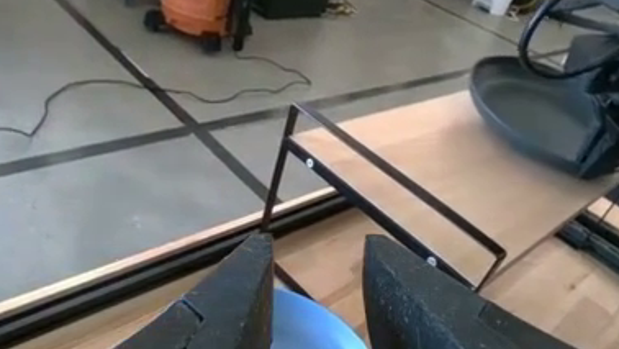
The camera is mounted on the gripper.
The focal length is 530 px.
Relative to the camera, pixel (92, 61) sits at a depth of 2.60 m.
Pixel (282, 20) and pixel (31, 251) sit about 2.73 m from each other.
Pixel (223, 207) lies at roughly 1.95 m from the camera.
